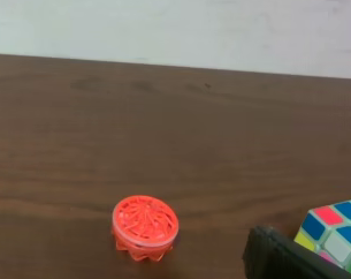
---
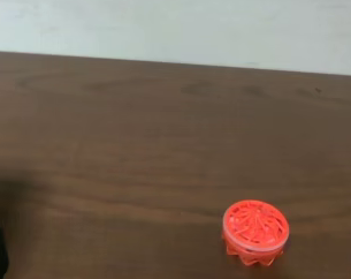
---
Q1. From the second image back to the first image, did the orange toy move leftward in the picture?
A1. yes

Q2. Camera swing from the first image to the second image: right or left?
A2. left

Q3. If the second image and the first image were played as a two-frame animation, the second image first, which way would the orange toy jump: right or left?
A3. left

